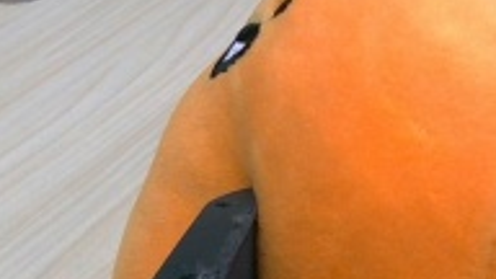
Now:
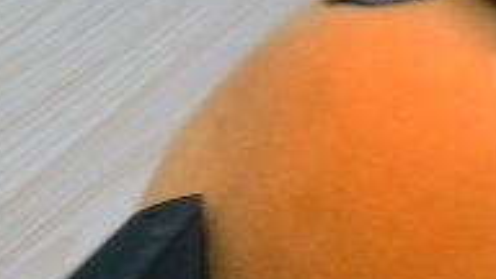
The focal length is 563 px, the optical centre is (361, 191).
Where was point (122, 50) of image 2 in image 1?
[144, 131]
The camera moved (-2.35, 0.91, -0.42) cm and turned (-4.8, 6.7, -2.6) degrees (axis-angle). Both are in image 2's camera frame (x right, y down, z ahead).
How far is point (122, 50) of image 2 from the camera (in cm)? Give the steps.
Same point in image 1: (144, 131)
Lens distortion: small
Without the rotation = (144, 131) rotated by (4.8, -6.7, 2.6) degrees = (65, 66)
Shift in x = 65 - 122 = -57 px
Pixels from centre = 65 - 361 = -296 px
Depth = (focal length · move right - pixels from centre · move ahead) / shift = (563 · (-2.35) - (-296) · (-0.42)) / (-57) = (-1323.05 - 124.32) / (-57) = -1447.37 / (-57) = 25.4 cm
